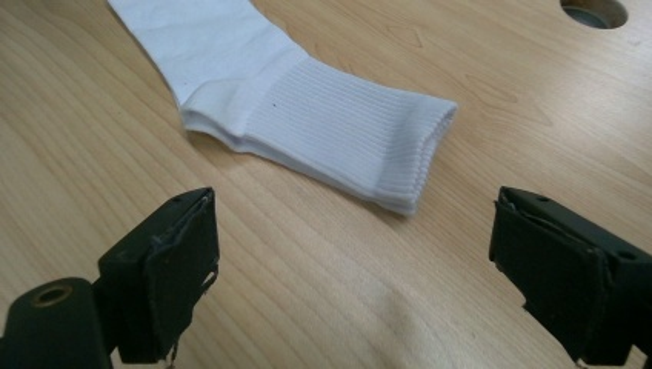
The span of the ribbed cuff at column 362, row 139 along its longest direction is 10.2 cm.
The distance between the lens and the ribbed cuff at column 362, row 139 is 18.8 cm.
